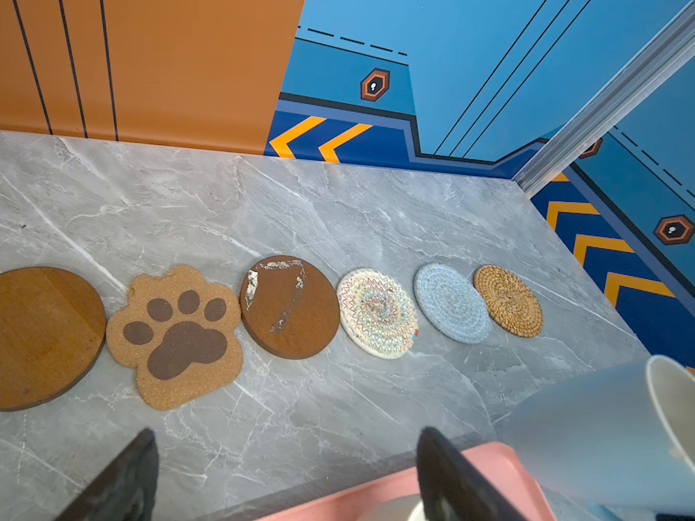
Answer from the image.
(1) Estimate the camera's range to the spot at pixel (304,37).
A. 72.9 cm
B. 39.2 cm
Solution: B
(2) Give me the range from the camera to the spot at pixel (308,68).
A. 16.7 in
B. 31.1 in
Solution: A
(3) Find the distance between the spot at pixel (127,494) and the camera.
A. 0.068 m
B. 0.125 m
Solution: A
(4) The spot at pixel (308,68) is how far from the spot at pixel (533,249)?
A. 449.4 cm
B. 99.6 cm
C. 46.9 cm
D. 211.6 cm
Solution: C
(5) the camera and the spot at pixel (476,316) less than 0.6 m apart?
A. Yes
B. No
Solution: A
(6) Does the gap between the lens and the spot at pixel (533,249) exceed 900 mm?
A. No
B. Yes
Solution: A
